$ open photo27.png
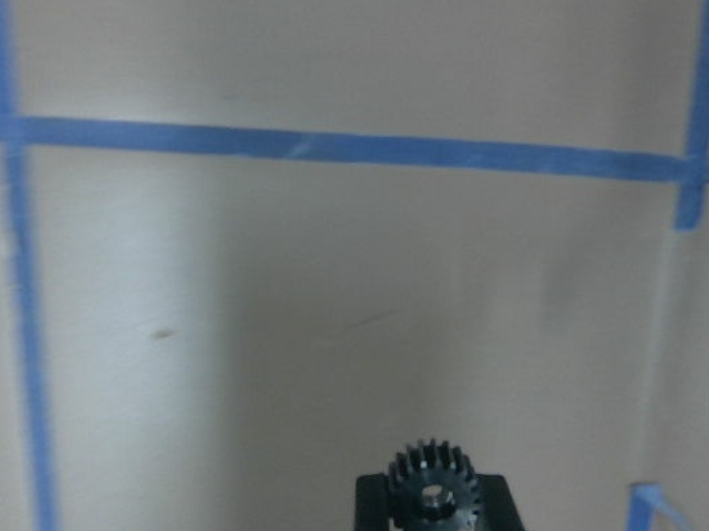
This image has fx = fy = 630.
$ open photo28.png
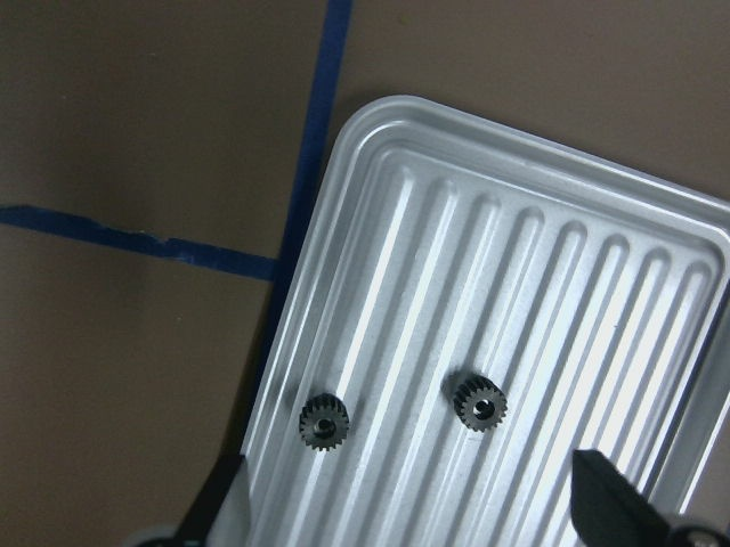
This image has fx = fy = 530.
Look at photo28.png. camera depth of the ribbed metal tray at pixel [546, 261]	9.0 in
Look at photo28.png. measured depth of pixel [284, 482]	9.3 in
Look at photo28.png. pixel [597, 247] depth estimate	9.0 in
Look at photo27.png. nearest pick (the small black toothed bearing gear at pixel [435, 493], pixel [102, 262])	The small black toothed bearing gear at pixel [435, 493]
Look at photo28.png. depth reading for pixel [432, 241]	8.9 in
